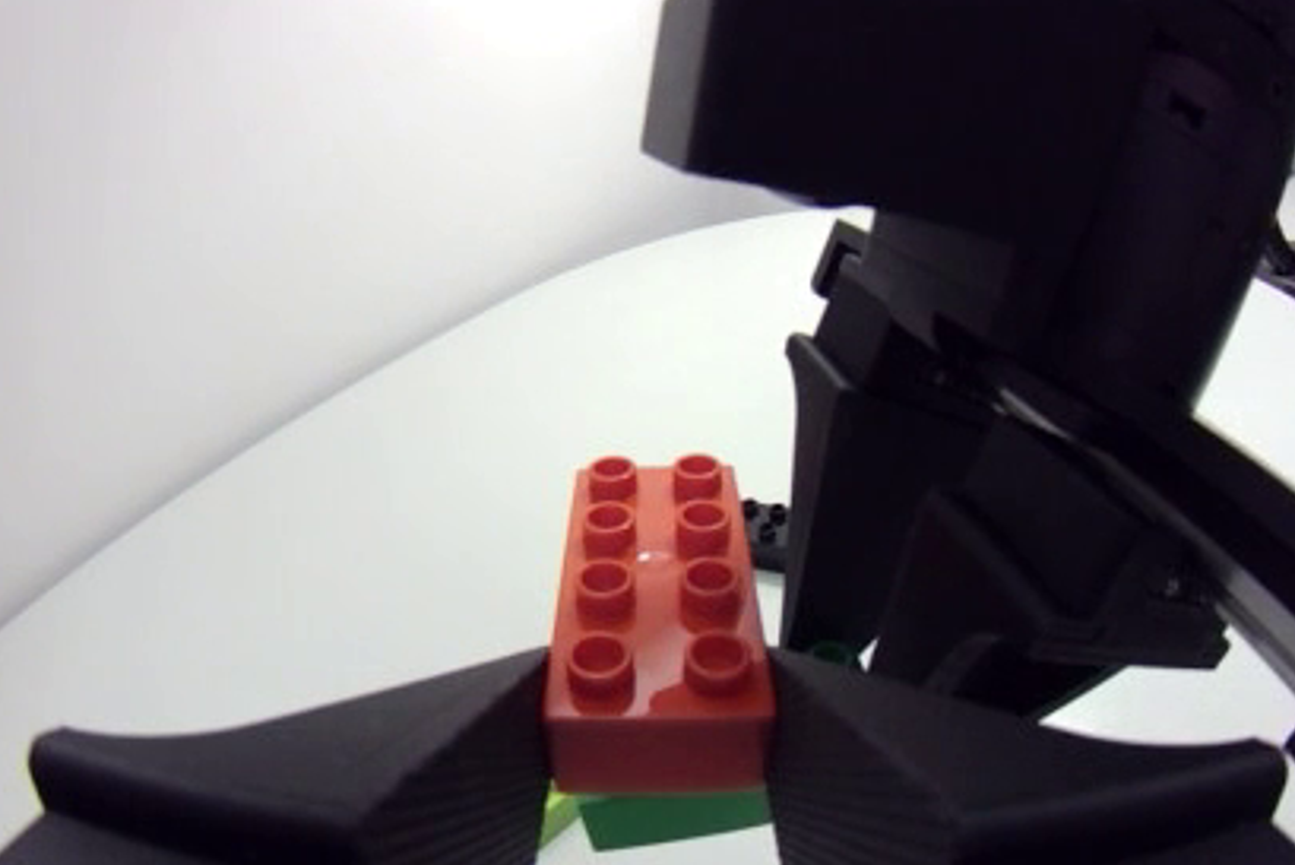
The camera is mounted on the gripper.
object width the red brick ... 3.1 cm
the red brick depth from viewpoint ... 11.2 cm
